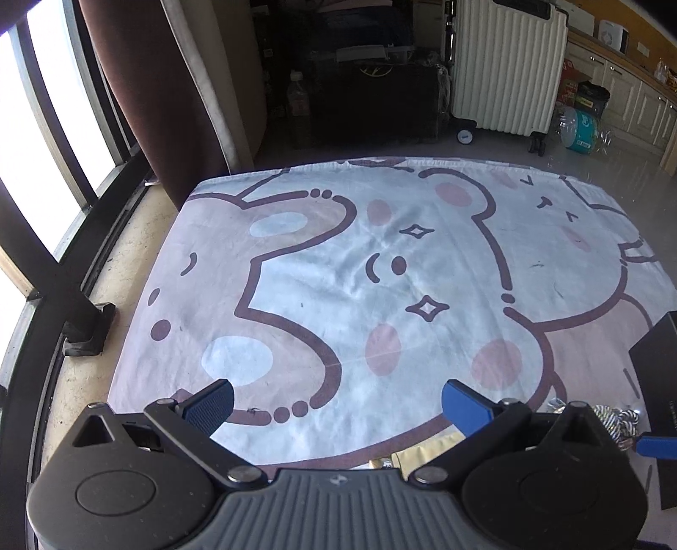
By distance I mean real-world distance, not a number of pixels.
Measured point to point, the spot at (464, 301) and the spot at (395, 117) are 659 mm apart.
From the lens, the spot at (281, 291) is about 285 mm away.
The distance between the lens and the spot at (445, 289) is 272 mm.
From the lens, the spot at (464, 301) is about 264 mm away.
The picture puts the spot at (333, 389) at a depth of 227 mm.
